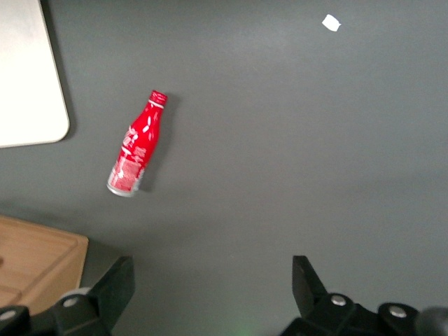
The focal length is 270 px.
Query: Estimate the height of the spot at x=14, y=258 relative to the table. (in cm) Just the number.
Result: 9.2
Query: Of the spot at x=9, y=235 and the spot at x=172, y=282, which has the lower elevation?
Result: spot at x=172, y=282
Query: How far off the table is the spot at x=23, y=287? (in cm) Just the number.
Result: 14.5
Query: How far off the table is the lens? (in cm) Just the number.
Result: 49.6
